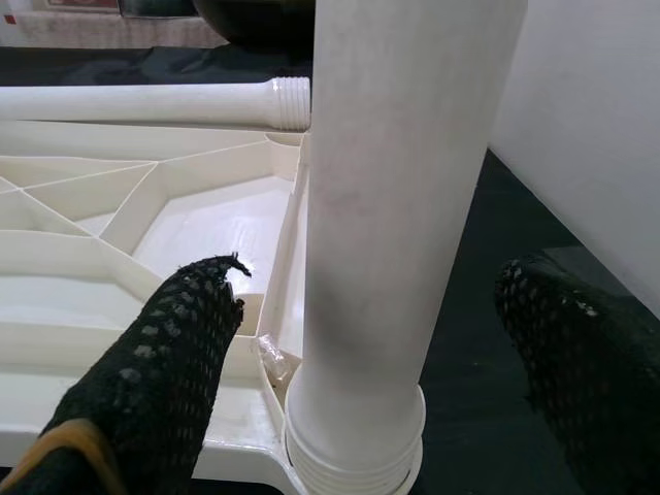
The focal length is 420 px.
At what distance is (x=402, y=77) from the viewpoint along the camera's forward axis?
7.0cm

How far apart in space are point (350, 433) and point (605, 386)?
7.6cm

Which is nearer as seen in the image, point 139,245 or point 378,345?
point 378,345

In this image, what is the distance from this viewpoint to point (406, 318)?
0.326 feet

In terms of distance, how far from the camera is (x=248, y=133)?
334 millimetres

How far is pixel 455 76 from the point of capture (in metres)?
0.070

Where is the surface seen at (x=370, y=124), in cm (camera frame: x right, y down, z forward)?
(0.7, -2.3, 7.9)

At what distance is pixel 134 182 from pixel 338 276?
25.0cm

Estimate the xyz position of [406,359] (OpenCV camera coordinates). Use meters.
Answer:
(0.019, 0.030, 0.108)

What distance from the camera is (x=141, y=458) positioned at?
0.055 m

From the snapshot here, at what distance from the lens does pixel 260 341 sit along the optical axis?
6.49 inches

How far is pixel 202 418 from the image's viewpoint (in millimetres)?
72

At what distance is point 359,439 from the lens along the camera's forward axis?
0.122 metres

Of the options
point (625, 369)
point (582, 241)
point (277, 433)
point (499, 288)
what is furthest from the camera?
point (582, 241)

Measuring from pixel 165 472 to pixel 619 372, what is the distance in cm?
6.9

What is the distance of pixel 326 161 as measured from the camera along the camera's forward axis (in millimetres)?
87

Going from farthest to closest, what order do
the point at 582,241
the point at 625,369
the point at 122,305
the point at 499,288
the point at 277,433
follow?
the point at 582,241
the point at 122,305
the point at 277,433
the point at 499,288
the point at 625,369

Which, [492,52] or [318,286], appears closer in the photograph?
[492,52]

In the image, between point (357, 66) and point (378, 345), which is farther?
point (378, 345)

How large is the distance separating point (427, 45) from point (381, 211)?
0.105 ft

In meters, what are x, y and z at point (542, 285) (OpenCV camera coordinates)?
(0.041, 0.008, 0.081)

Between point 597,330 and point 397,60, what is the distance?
0.182 feet

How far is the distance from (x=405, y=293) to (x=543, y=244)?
0.846 feet
